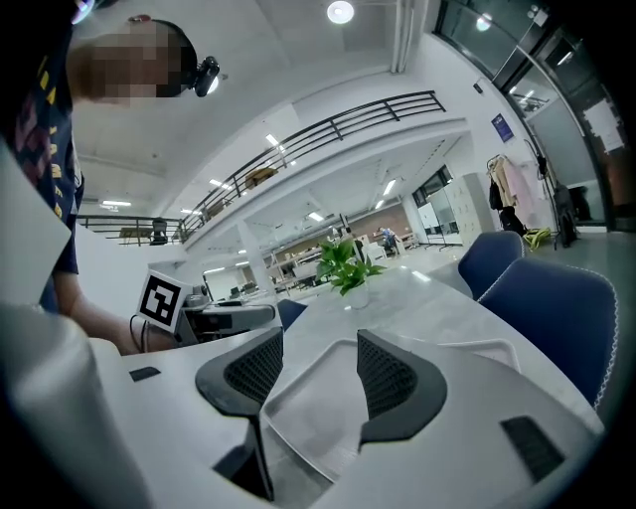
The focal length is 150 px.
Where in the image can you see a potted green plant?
[348, 263]

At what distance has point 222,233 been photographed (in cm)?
319.0

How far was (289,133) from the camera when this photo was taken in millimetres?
4327

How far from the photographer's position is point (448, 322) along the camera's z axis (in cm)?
28.1

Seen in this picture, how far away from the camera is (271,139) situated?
4.353 metres

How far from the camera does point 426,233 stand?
519.0 centimetres

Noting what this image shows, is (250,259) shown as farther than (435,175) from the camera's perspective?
No

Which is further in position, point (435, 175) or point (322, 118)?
point (435, 175)

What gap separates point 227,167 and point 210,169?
2.116ft

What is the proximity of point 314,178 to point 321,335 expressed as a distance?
2665 millimetres

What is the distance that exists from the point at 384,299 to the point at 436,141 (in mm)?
3729

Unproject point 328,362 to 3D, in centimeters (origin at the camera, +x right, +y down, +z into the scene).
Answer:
(2.2, 25.6, 32.0)

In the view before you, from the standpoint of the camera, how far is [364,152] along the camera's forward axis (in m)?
2.294

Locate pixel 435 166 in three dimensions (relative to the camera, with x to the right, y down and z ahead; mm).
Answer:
(3613, -2794, 3555)

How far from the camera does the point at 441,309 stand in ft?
1.119

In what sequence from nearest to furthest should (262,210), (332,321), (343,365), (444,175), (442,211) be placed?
(343,365), (332,321), (262,210), (444,175), (442,211)

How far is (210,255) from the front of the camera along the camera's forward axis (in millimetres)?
4584

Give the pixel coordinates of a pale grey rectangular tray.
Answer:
(320,418)

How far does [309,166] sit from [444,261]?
3.753 metres
